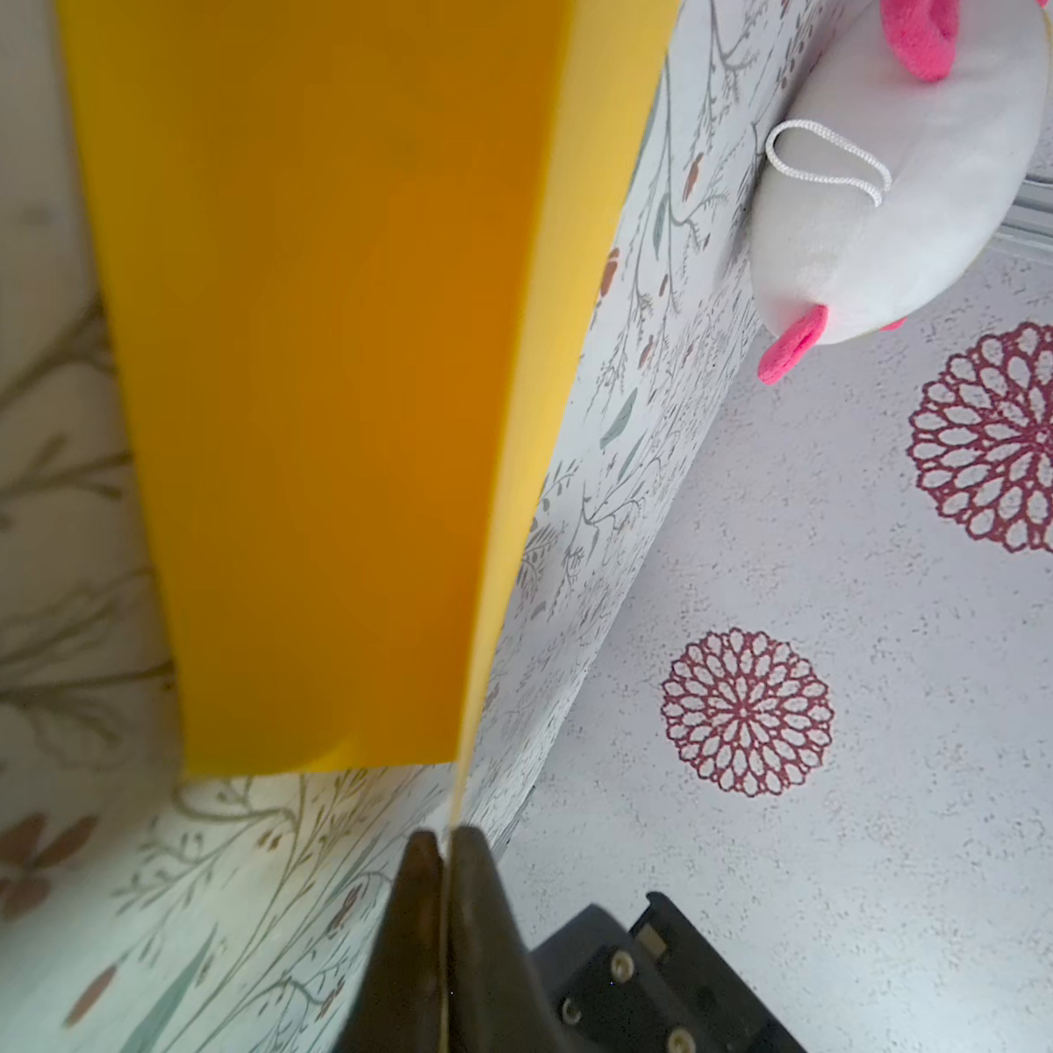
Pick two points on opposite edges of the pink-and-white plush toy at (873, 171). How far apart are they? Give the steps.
Actual size ≈ 8.2 cm
Opposite edges: (787, 112), (983, 247)
Size in pixels = sqrt((983 - 787)^2 + (247 - 112)^2) = 238 px
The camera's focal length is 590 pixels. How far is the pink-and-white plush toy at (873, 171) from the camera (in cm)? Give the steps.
Distance = focal length * actual size / size in pixels = 590 * 8.2 / 238 = 20.3 cm
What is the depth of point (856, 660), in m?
0.62
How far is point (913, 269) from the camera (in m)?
0.21
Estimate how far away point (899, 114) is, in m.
0.19
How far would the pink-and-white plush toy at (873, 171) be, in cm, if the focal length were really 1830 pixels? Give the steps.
Distance = focal length * actual size / size in pixels = 1830 * 8.2 / 238 = 63.1 cm
